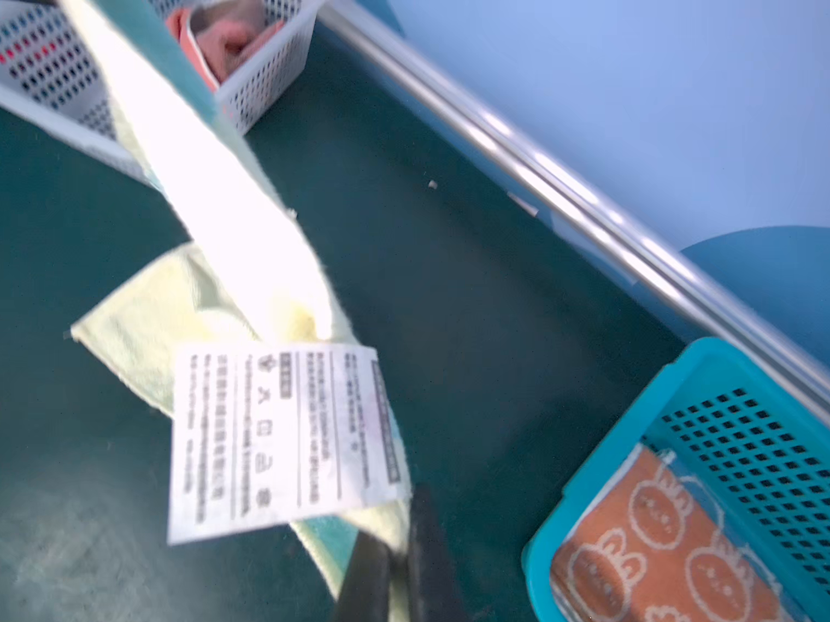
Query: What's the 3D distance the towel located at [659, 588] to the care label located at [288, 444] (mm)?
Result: ~369 mm
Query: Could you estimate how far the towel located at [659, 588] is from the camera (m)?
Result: 0.289 m or so.
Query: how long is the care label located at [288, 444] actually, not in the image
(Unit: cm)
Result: Somewhere around 4.6 cm.
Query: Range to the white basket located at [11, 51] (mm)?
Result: Estimated at 378 mm.
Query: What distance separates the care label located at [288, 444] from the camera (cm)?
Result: It's 7.3 cm away.
